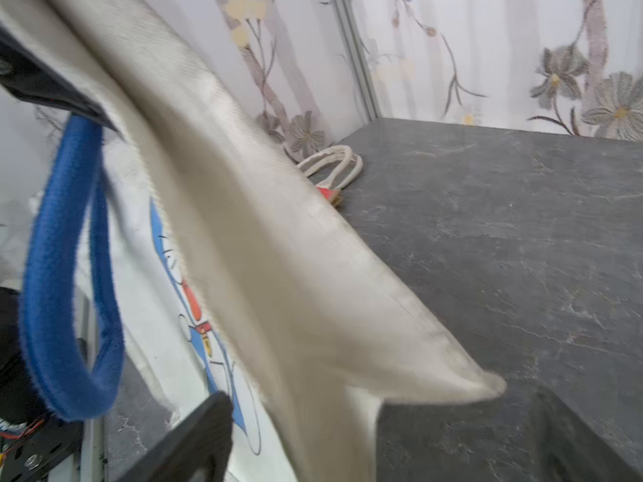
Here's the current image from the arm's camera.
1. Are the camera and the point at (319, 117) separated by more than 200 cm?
No
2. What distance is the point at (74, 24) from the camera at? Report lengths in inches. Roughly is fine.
Around 5 in
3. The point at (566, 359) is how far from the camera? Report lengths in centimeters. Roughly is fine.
Around 25 cm
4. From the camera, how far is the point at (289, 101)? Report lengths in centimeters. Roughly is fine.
Around 81 cm
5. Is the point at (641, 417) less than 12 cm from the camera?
No
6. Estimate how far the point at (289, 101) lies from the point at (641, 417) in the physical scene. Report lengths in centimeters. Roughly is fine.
Around 81 cm
